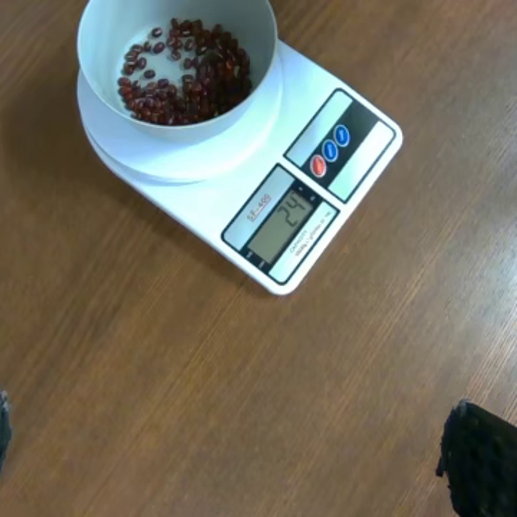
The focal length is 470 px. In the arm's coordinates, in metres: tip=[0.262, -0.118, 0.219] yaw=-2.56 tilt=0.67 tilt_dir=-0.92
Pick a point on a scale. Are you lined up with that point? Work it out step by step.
Scale: pixel (263, 187)
Where the gripper would land if it went straight down: (248, 380)
Error right in the image ≈ 0.011 m
Error up in the image ≈ 0.131 m
Image right, in the arm's axes = (cos(yaw), sin(yaw)) = (cos(-2.56), sin(-2.56)) = (-0.836, -0.549)
Image up, in the arm's axes = (-sin(yaw), cos(yaw)) = (0.549, -0.836)
Move = error right · image right + error up · image up = 0.011 · (-0.836, -0.549) + 0.131 · (0.549, -0.836) = (0.063, -0.116) m
Target = tip + move = (0.262, -0.118) + (0.063, -0.116) = (0.325, -0.234) m
Distance to move = √(0.063² + (-0.116)²) = 0.132 m
Lined up (within 0.02 m)? 0.132 ≥ 0.02, so no
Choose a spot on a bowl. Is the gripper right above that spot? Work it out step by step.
Bowl: pixel (119, 22)
Where the gripper would land if it went straight down: (248, 380)
Error right in the image ≈ -0.085 m
Error up in the image ≈ 0.232 m
Image right, in the arm's axes = (cos(yaw), sin(yaw)) = (cos(-2.56), sin(-2.56)) = (-0.836, -0.549)
Image up, in the arm's axes = (-sin(yaw), cos(yaw)) = (0.549, -0.836)
Move = error right · image right + error up · image up = -0.085 · (-0.836, -0.549) + 0.232 · (0.549, -0.836) = (0.198, -0.147) m
Target = tip + move = (0.262, -0.118) + (0.198, -0.147) = (0.460, -0.265) m
Distance to move = √(0.198² + (-0.147)²) = 0.247 m
Lined up (within 0.02 m)? 0.247 ≥ 0.02, so no
